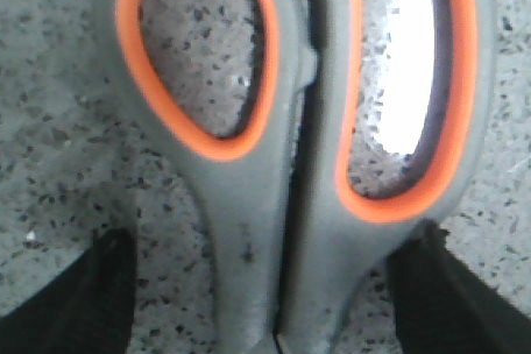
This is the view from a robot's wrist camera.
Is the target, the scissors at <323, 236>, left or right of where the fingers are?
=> Right, judging by the image.
